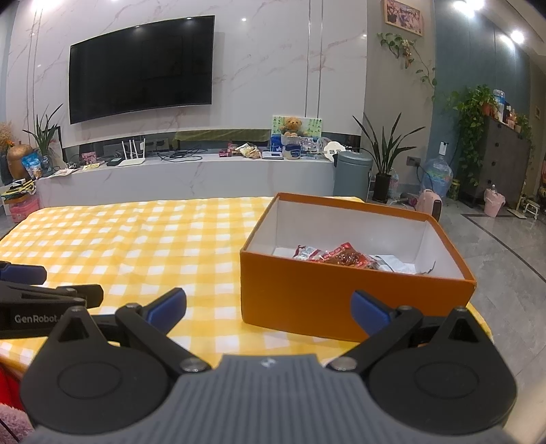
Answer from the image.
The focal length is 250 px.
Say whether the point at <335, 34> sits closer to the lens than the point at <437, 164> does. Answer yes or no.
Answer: Yes.
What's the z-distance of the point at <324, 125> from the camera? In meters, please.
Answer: 1.85 meters.
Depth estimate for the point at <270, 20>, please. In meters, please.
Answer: 1.40 meters.
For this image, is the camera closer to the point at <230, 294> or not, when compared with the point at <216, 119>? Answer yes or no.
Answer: Yes.
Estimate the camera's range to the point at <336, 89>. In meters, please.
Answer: 1.72 meters.
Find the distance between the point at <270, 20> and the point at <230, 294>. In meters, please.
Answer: 1.93 meters.
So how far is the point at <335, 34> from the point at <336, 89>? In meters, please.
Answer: 0.48 meters.
